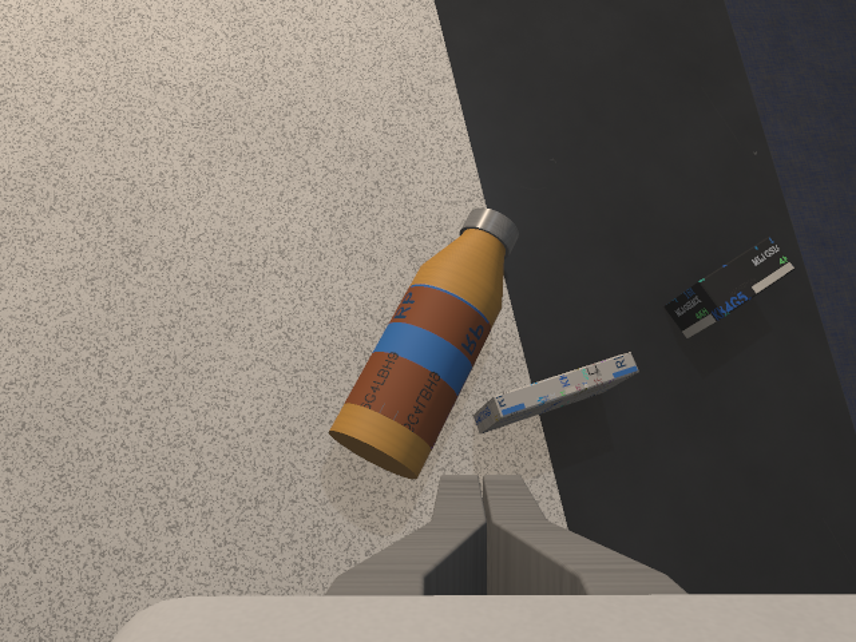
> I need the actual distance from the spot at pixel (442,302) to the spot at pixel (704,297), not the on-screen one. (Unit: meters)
Around 0.148 m.
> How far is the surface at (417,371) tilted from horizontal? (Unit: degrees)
Around 1 degree.
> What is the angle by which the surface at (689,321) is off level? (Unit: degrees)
Around 90 degrees.
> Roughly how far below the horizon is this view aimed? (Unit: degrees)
Around 70 degrees.
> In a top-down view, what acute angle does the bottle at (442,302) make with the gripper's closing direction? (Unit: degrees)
Around 63 degrees.
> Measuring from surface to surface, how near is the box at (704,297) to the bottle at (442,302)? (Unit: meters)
Around 0.099 m.
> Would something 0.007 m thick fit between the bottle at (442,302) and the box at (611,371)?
Yes.
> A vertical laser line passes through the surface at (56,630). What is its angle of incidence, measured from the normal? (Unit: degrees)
Around 0 degrees.
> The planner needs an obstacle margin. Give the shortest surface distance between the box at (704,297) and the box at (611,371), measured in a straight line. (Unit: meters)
Around 0.063 m.
